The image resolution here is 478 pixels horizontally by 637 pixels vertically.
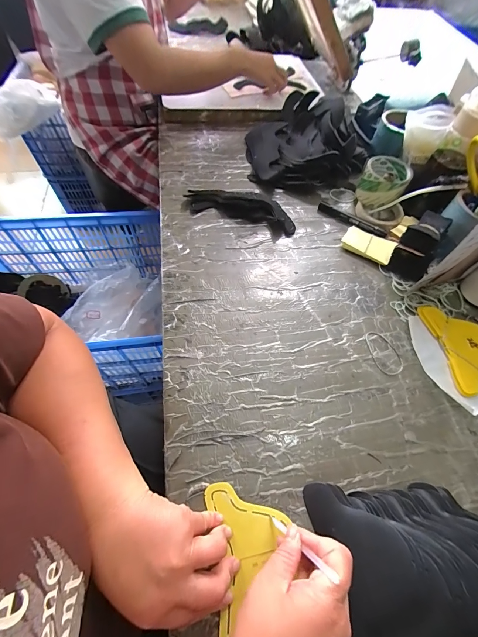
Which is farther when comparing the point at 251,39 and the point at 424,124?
the point at 251,39

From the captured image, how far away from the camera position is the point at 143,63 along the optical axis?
0.629 m

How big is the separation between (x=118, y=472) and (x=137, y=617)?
0.106 metres

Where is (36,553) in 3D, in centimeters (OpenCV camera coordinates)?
(-13.1, 15.2, 19.2)

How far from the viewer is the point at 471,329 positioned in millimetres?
429

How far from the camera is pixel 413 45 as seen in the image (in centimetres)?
78.6

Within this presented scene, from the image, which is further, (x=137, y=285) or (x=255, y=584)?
(x=137, y=285)

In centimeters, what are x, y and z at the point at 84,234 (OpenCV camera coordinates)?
(-43.3, -23.7, 82.6)

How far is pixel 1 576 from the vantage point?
0.175 meters

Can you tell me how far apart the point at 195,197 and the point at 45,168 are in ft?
3.569

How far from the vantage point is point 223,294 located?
459mm

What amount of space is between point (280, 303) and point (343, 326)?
106mm

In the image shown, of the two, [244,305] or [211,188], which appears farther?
[211,188]

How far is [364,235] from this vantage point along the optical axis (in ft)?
1.723

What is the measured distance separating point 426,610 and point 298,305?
14.03 inches

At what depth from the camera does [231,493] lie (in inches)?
12.41

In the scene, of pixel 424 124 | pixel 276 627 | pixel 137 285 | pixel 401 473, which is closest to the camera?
pixel 276 627

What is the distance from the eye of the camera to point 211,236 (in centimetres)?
52.1

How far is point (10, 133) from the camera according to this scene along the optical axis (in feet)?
3.554

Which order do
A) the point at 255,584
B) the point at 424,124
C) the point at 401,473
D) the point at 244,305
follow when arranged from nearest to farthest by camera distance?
the point at 255,584
the point at 401,473
the point at 244,305
the point at 424,124

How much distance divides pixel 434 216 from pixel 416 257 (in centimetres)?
7.1

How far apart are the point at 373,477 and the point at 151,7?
1030 mm

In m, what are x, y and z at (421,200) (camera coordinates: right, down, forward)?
(0.358, -0.231, 0.539)
